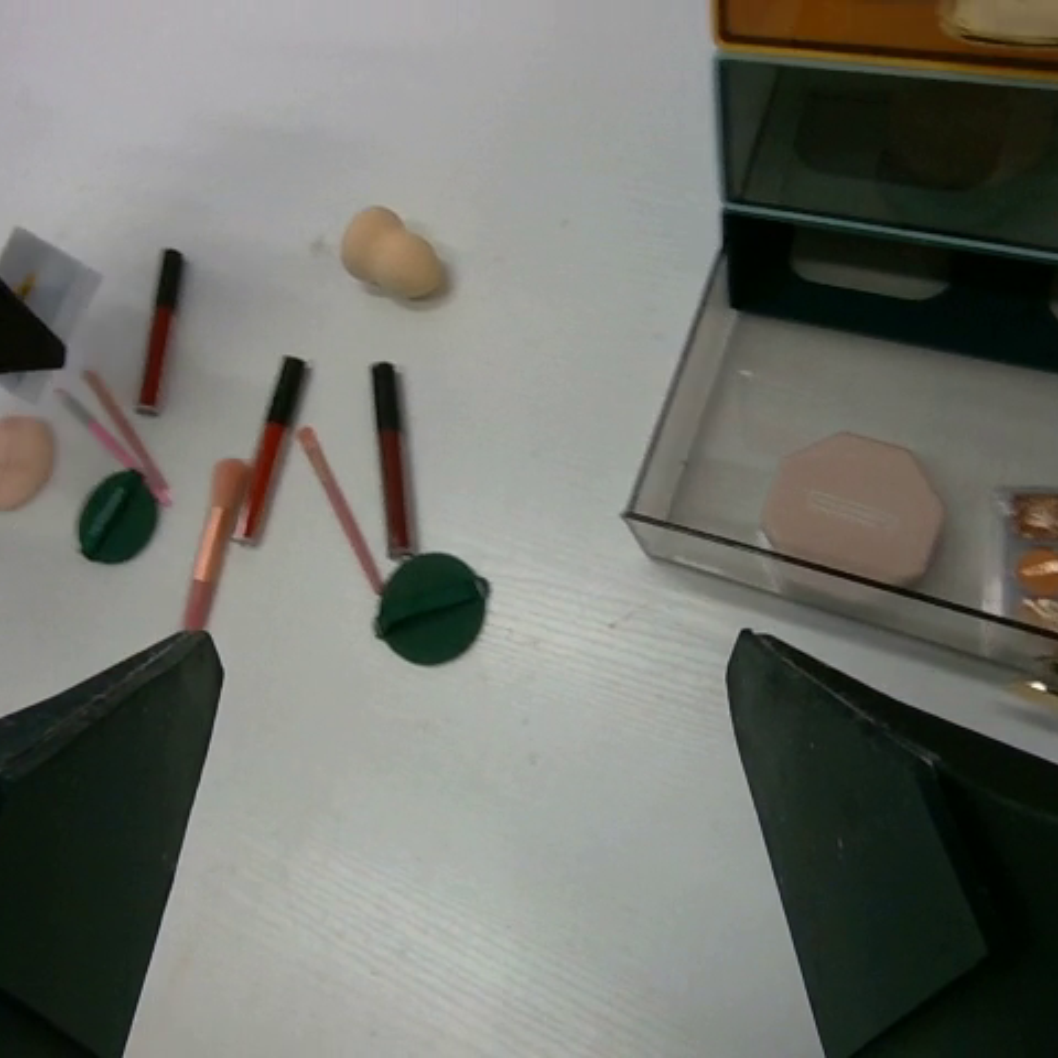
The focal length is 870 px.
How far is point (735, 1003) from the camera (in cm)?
32.9
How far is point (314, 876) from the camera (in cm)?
39.1
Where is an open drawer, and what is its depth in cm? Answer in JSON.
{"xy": [697, 474], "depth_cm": 39.1}
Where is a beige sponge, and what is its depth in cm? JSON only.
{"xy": [389, 254], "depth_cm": 43.8}
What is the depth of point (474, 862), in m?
0.372
